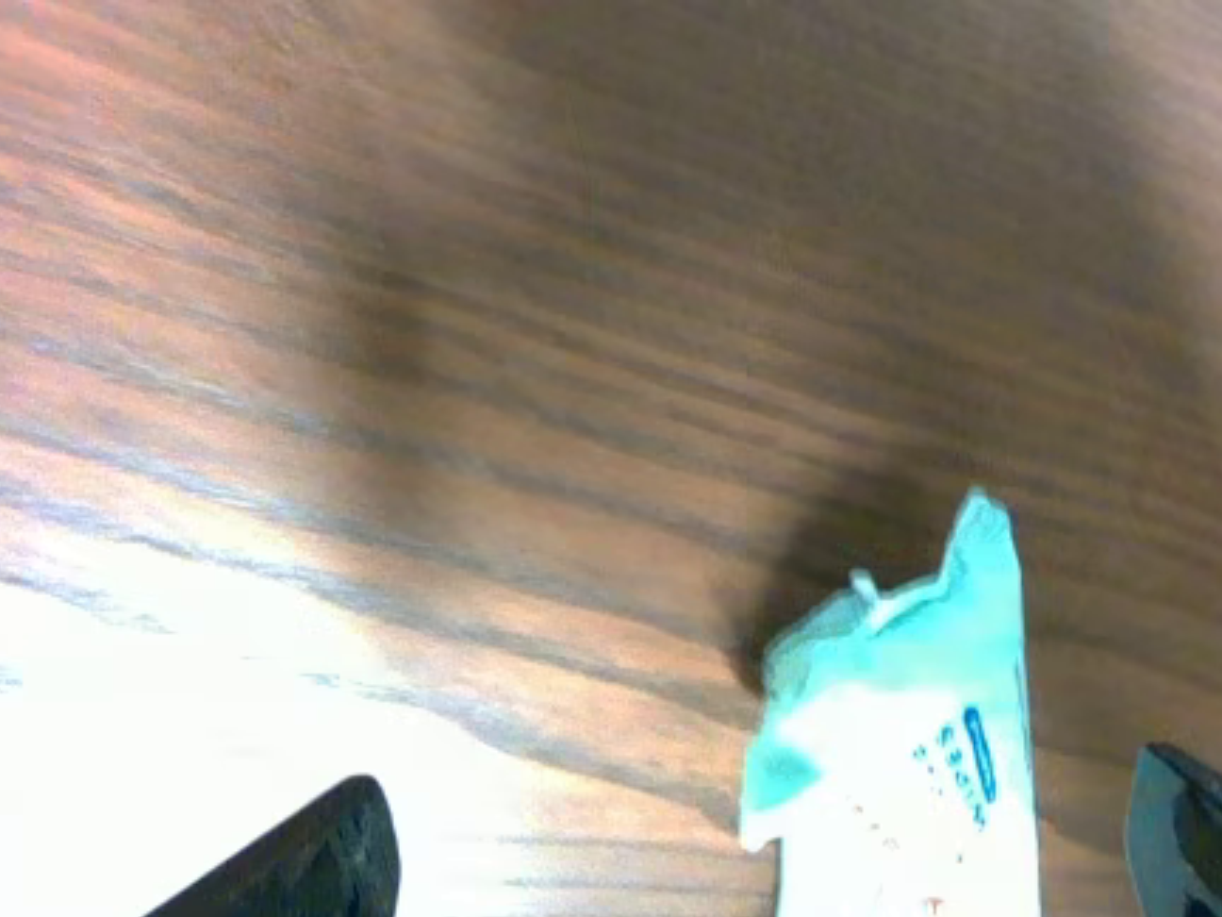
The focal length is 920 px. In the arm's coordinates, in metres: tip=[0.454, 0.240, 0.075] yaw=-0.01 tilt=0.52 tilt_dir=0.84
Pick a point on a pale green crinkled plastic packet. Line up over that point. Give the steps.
Pale green crinkled plastic packet: pixel (889, 791)
Going straight down, the gripper lands at: (588, 677)
Gap right in the image ≈ 0.043 m
Gap up in the image ≈ -0.015 m
Image right, in the arm's axes = (cos(yaw), sin(yaw)) = (cos(-0.01), sin(-0.01)) = (1.000, -0.010)
Image up, in the arm's axes = (-sin(yaw), cos(yaw)) = (0.010, 1.000)
Move = gap right * image right + gap up * image up = 0.043 * (1.000, -0.010) + (-0.015) * (0.010, 1.000) = (0.043, -0.015) m
Target = tip + move = (0.454, 0.240) + (0.043, -0.015) = (0.497, 0.225) m
Distance to move = sqrt(0.043^2 + (-0.015)^2) = 0.046 m
Lined up before moving (within 0.02 m)? 0.046 >= 0.02, so no
